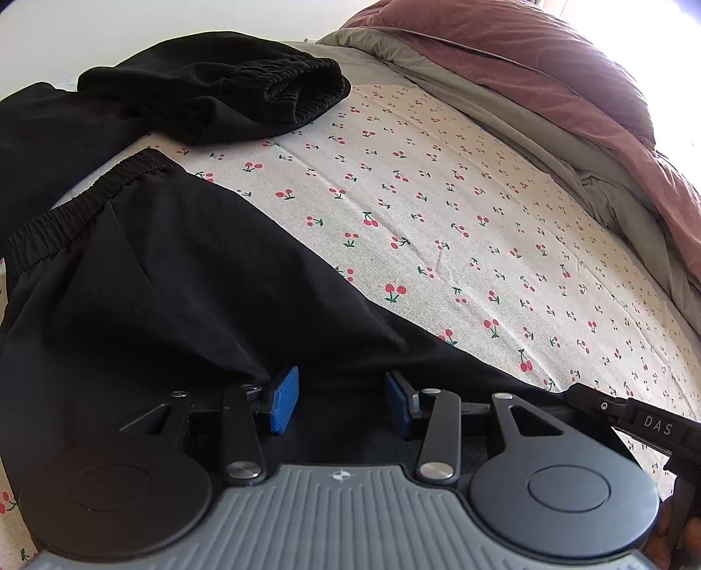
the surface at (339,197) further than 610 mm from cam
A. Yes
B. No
B. No
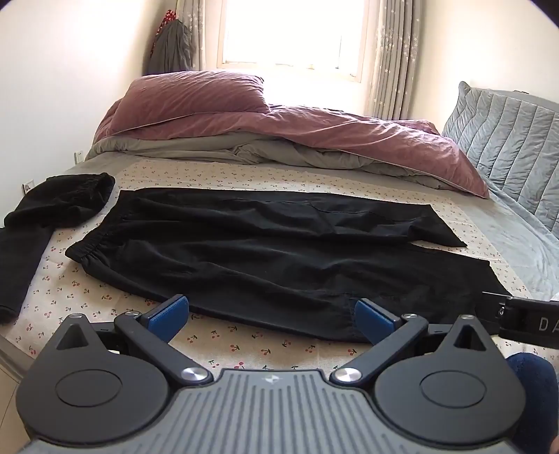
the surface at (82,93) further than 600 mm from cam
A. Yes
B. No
A. Yes
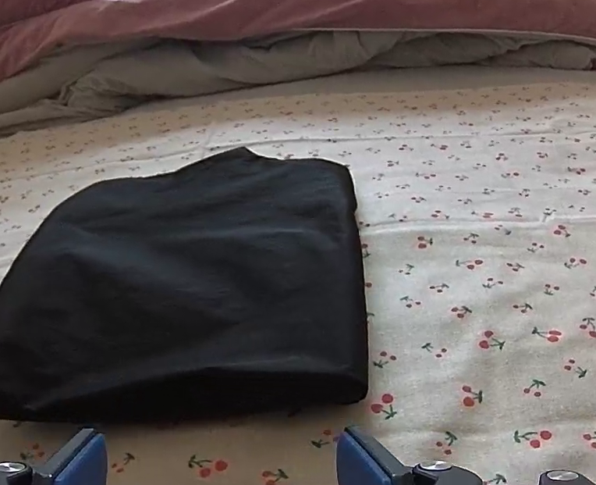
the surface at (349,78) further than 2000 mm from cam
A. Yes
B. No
B. No
